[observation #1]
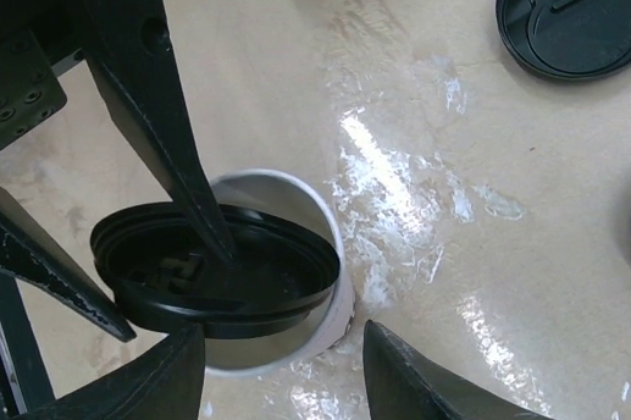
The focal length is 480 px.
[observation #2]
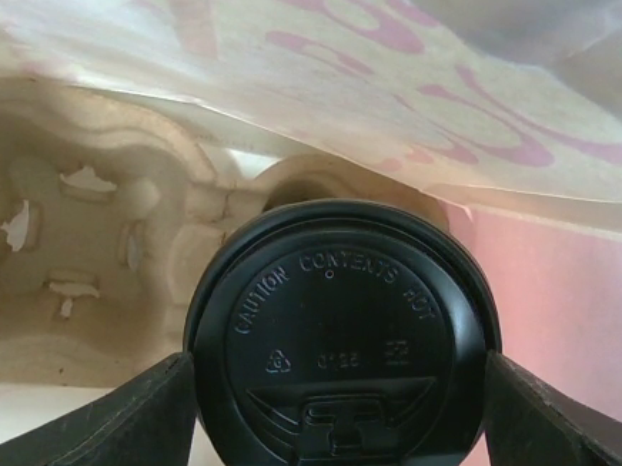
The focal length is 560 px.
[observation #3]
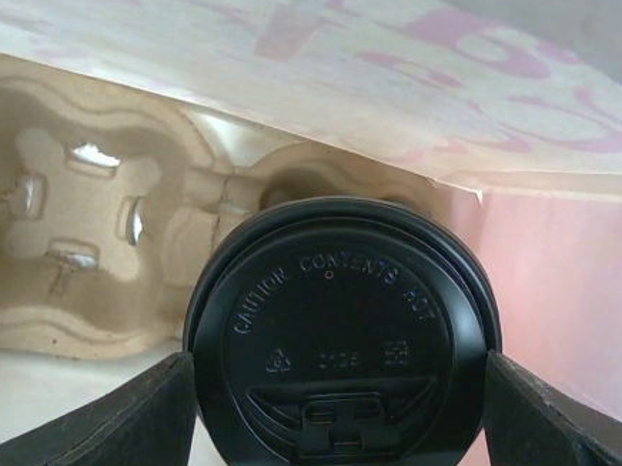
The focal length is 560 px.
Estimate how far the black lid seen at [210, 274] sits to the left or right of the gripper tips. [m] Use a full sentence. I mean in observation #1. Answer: In the left-right direction, the black lid seen at [210, 274] is displaced from the claw by 0.028 m left.
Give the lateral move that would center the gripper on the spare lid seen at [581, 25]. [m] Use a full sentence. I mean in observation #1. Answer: The side offset from the fingertips to the spare lid seen at [581, 25] works out to 0.171 m right.
